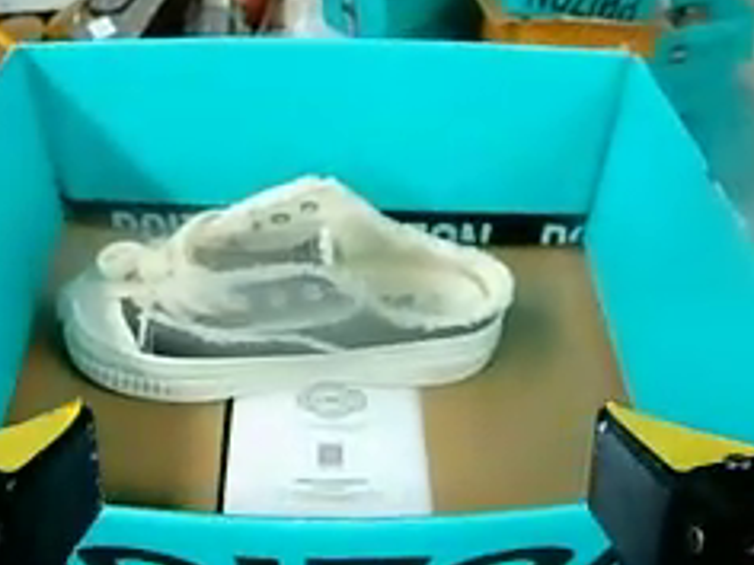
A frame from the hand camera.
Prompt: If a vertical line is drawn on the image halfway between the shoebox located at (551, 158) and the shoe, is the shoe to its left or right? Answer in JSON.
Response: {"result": "left"}

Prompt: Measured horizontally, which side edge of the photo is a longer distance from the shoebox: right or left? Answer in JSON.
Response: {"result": "left"}

